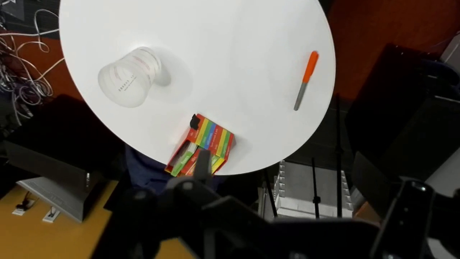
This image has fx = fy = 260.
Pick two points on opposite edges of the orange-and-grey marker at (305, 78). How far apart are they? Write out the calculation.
Real span ≈ 13.7 cm
Endpoints: (294, 110), (316, 51)
Apparent span = √((316 - 294)² + (110 - 51)²) = 63 px
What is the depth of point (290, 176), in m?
1.65
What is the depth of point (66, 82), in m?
1.74
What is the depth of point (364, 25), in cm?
117.4
